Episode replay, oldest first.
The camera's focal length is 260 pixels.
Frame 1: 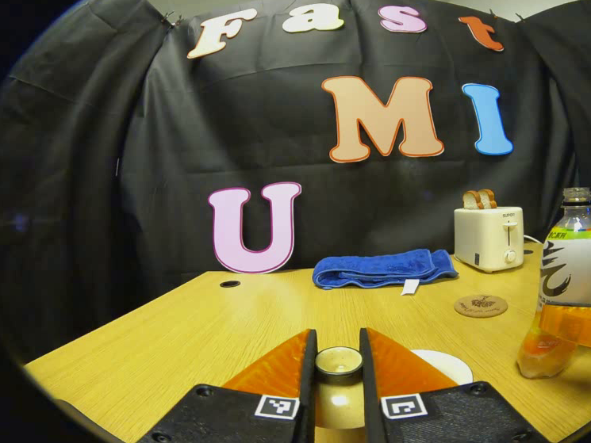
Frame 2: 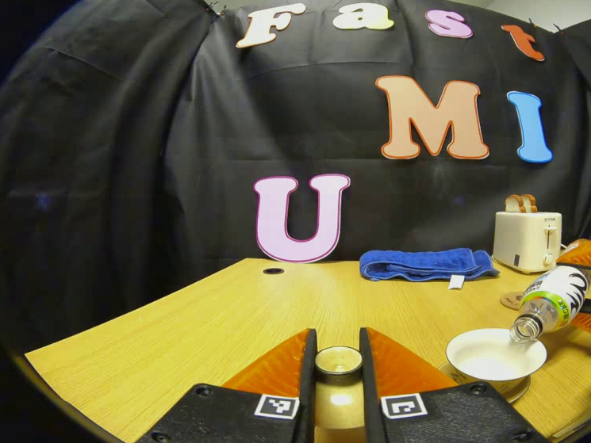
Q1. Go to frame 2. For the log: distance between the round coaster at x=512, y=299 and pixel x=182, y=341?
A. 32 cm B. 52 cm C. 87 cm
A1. B

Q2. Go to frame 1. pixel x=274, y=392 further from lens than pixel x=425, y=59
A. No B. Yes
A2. A

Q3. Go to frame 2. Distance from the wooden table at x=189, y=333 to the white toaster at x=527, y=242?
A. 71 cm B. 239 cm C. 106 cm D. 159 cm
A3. A

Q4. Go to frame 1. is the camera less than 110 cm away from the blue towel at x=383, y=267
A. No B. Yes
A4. B

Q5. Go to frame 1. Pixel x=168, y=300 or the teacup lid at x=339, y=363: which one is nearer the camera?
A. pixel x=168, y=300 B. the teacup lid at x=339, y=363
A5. B

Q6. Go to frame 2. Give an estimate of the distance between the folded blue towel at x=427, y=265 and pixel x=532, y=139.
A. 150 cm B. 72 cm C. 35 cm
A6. B

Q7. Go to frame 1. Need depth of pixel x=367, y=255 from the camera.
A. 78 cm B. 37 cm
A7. A

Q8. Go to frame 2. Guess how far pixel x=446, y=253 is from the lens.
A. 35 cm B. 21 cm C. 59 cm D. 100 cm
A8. C

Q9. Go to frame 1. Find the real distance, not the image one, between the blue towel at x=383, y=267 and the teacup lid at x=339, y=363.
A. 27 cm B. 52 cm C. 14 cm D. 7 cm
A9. B

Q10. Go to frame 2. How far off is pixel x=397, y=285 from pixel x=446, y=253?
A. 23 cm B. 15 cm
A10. A

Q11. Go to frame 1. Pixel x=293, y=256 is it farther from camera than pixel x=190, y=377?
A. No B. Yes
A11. B

